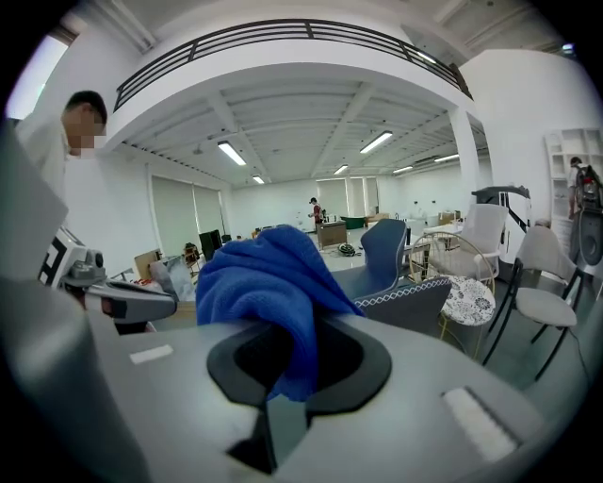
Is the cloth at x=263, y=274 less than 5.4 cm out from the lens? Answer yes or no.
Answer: No.
